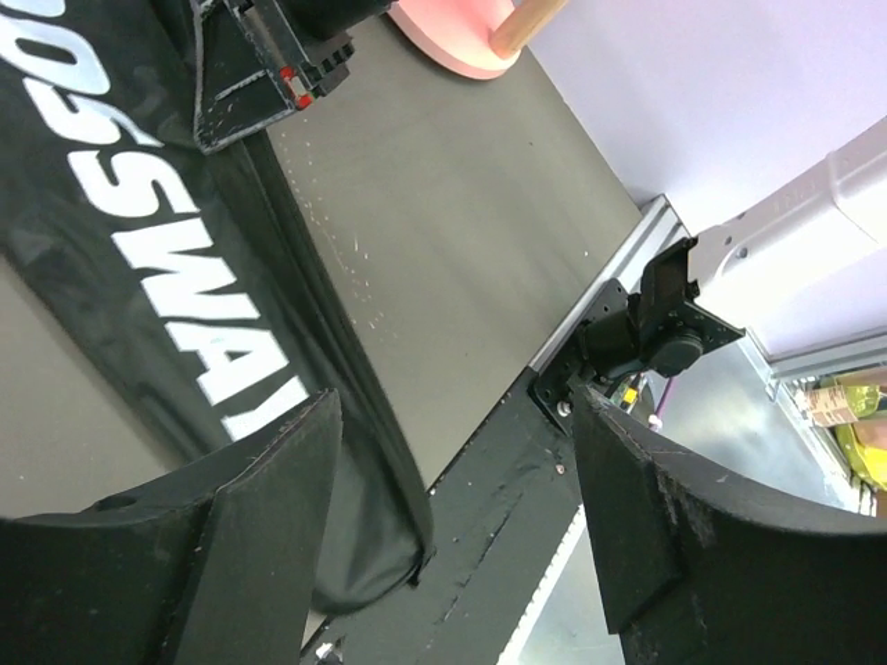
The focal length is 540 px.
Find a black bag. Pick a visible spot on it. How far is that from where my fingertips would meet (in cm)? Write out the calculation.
Where the fingertips would meet: pixel (454, 403), depth ≈ 14.9 cm
Black bag: pixel (161, 248), depth ≈ 30.3 cm
Forward = object depth - fingertip depth = 30.3 - 14.9 = 15.4 cm
Right of the fingertips ≈ -16.4 cm
Down from the fingertips ≈ -6.7 cm
Straight-line distance = √(forward² + right² + down²) = √(15.4² + (-16.4)² + (-6.7)²) = 23.5 cm
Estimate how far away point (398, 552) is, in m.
0.347
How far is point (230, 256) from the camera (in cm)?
32.3
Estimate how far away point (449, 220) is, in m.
0.479
